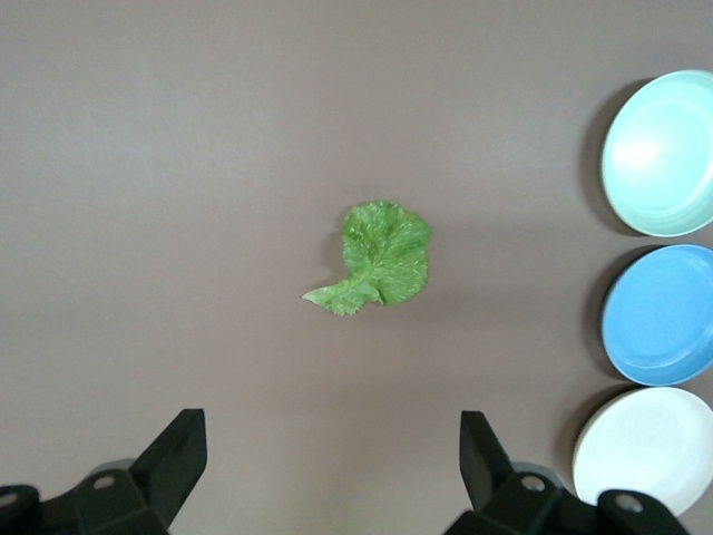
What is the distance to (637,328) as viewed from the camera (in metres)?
0.587

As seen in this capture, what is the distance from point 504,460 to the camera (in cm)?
11.7

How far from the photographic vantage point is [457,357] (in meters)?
0.572

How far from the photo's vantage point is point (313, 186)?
1.661 feet

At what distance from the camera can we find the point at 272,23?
1.530 feet

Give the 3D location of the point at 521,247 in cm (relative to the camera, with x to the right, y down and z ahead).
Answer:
(20.7, -3.1, 55.2)

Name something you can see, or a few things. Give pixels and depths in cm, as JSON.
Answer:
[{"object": "lettuce", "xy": [386, 254], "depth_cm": 52.5}]

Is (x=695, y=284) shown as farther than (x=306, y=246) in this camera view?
Yes

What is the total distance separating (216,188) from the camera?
494mm

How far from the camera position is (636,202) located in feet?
1.807

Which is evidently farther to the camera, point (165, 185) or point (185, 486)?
point (165, 185)

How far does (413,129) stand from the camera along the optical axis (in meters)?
0.507

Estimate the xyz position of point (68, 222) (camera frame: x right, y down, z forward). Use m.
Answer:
(-0.328, -0.056, 0.482)

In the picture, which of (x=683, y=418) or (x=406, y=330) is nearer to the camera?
(x=406, y=330)

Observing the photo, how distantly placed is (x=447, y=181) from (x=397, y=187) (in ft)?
0.205

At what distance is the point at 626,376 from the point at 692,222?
21.9 centimetres

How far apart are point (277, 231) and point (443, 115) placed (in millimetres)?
239

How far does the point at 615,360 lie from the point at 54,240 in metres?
0.715
